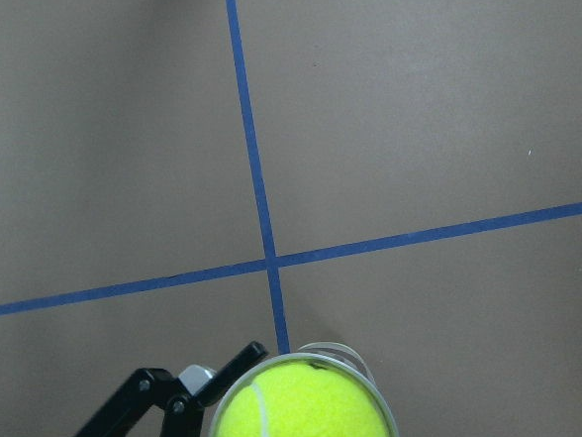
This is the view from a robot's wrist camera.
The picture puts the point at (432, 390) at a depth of 14.6 inches.
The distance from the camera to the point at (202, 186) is 17.3 inches.
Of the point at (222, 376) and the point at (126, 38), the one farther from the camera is the point at (126, 38).
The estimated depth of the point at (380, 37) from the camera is 17.7 inches.
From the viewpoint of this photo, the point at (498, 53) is 17.0 inches away.
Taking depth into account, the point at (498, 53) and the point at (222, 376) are 15.3 inches apart.
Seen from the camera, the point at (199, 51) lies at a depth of 18.7 inches.
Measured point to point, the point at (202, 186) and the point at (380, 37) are 8.9 inches apart.
